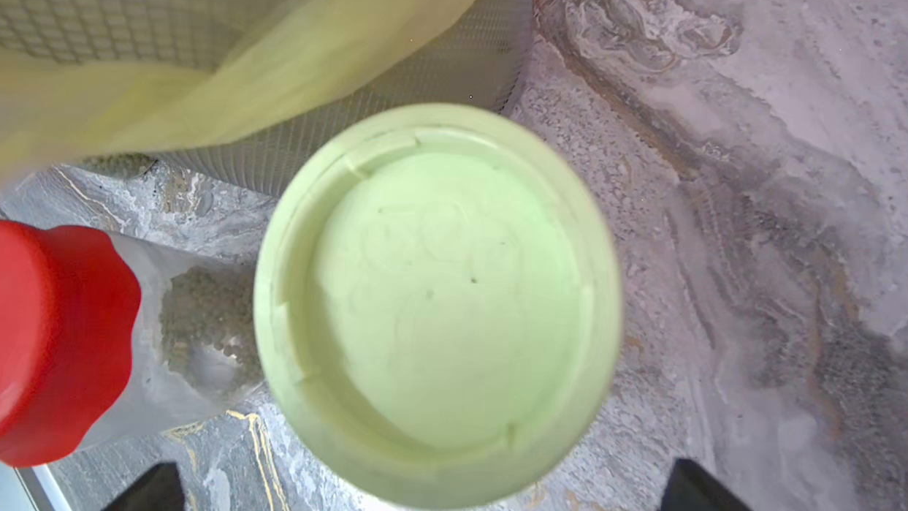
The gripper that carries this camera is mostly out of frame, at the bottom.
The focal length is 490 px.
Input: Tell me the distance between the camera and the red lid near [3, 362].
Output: 13 cm
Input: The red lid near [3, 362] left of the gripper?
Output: yes
